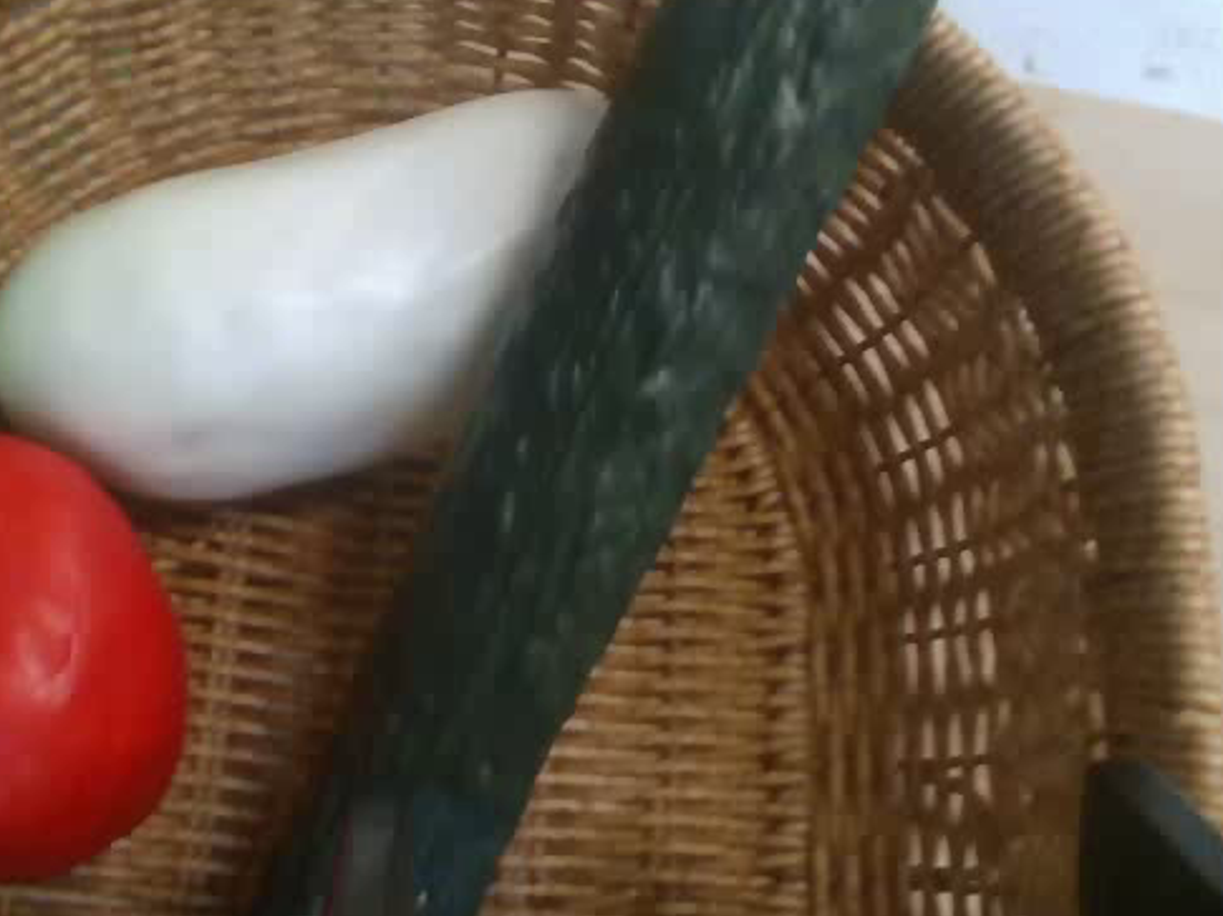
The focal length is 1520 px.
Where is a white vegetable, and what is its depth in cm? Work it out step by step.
Location: (238, 331)
Opposite edges: (275, 160), (354, 468)
Size in the image = sqrt((354 - 275)^2 + (468 - 160)^2) = 318 px
Real size: about 5.4 cm
Distance = focal length * real size / size in the image = 1520 * 5.4 / 318 = 25.8 cm
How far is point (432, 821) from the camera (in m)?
0.219
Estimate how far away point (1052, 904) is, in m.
0.240
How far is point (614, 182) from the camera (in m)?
0.231
